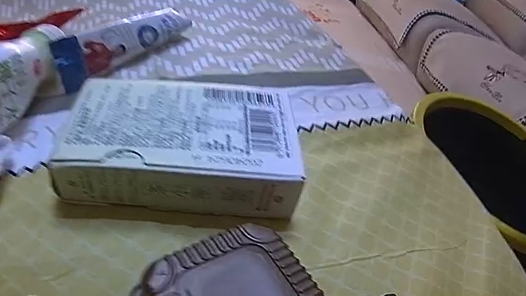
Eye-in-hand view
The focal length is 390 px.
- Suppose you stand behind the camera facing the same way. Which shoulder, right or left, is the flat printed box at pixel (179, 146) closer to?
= left
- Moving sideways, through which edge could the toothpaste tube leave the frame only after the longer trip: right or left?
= right
